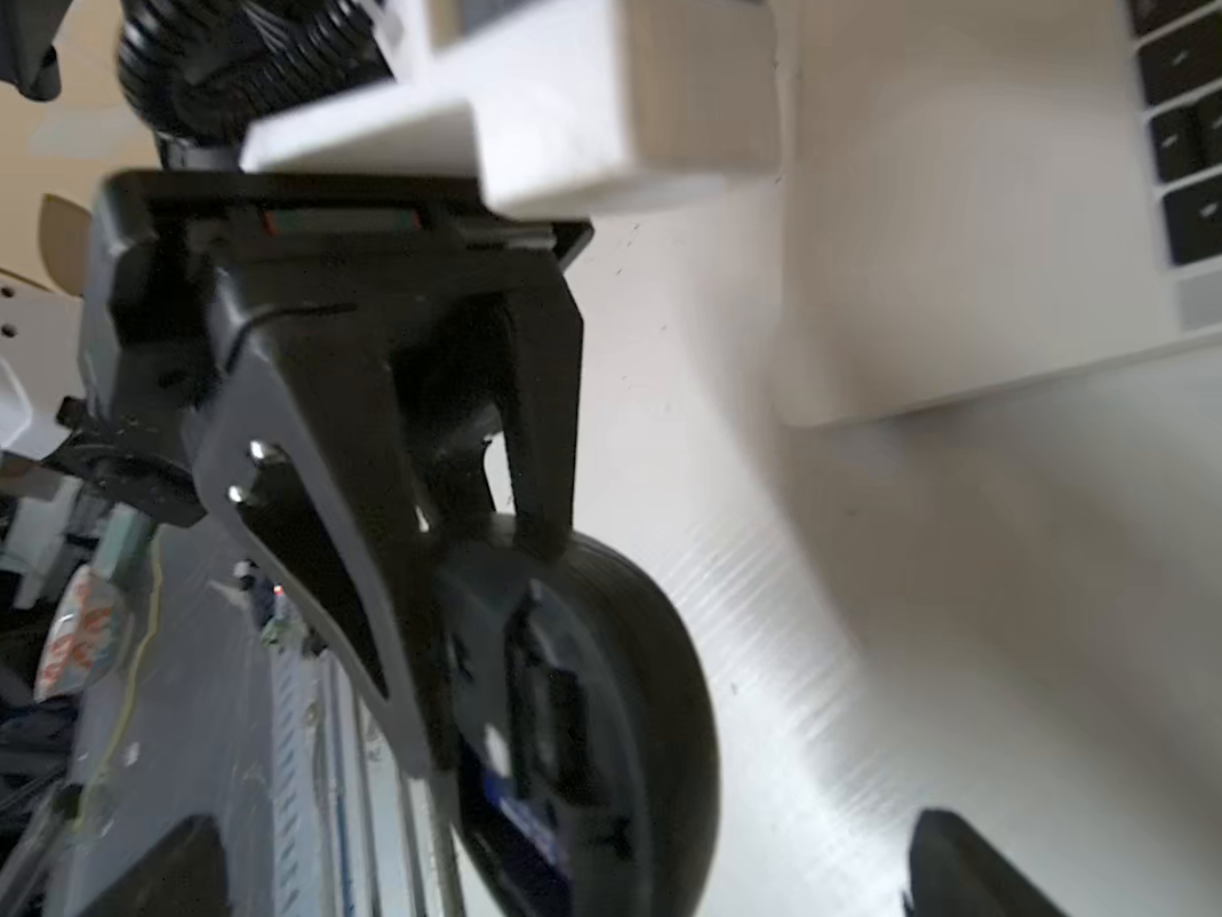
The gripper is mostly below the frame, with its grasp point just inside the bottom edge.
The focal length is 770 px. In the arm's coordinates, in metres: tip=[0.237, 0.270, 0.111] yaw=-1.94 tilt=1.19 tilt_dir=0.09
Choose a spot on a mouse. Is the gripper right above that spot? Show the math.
Mouse: pixel (570, 765)
Going straight down, the gripper lands at: (602, 874)
Error right in the picture ~ -0.002 m
Error up in the picture ~ 0.012 m
Picture right, in the arm's axes = (cos(yaw), sin(yaw)) = (cos(-1.94), sin(-1.94)) = (-0.361, -0.933)
Picture up, in the arm's axes = (-sin(yaw), cos(yaw)) = (0.933, -0.361)
Move = error right * picture right + error up * picture up = -0.002 * (-0.361, -0.933) + 0.012 * (0.933, -0.361) = (0.012, -0.002) m
Target = tip + move = (0.237, 0.270) + (0.012, -0.002) = (0.249, 0.268) m
Length of the move = sqrt(0.012**2 + (-0.002)**2) = 0.012 m
Lined up (within 0.02 m)? 0.012 < 0.02, so yes
